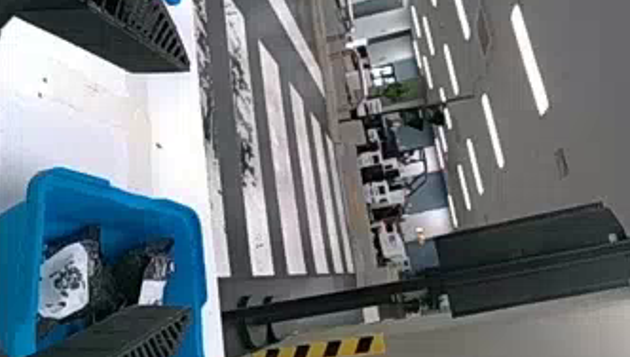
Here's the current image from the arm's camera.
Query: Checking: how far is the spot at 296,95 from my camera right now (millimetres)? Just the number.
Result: 5147
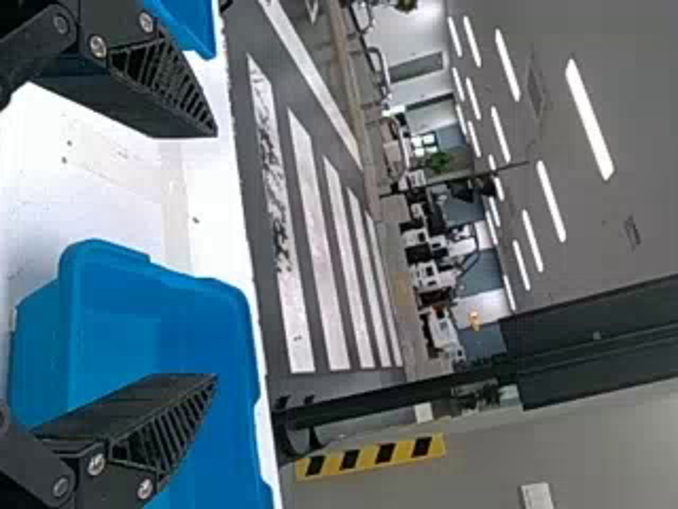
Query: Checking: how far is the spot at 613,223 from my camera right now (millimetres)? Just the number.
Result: 4424
